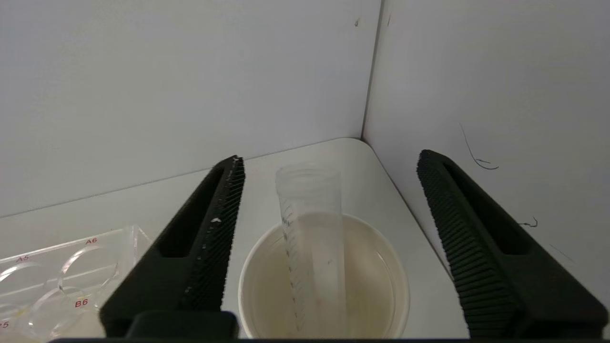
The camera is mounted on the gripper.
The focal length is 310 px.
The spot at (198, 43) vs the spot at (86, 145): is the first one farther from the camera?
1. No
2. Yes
1
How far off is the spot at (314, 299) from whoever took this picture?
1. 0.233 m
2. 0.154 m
2
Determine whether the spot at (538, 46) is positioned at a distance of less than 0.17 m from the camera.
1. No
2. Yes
2
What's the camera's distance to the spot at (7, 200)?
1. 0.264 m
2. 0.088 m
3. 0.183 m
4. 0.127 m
1
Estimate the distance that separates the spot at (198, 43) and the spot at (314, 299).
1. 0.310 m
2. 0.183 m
2
